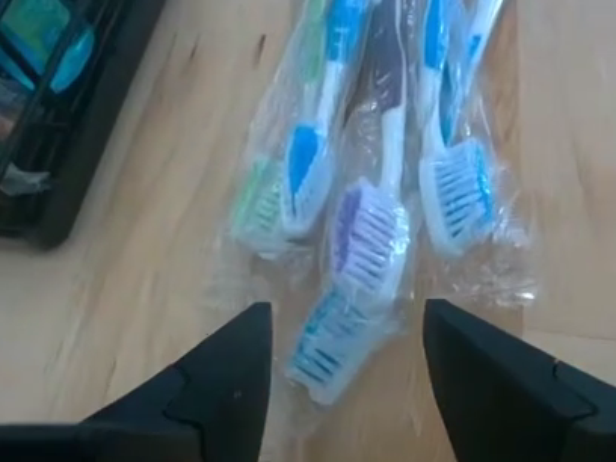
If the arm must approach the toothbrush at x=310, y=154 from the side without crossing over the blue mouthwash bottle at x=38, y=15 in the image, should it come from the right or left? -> Right.
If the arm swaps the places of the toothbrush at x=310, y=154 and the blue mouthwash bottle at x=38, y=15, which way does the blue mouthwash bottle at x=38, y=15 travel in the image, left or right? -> Right.
